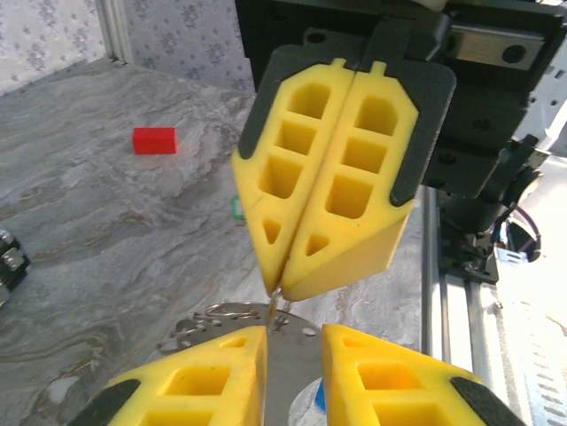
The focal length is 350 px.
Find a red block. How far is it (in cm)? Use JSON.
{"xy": [155, 140], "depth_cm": 50.9}
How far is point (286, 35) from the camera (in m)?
0.12
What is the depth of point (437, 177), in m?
0.14
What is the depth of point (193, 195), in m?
0.47
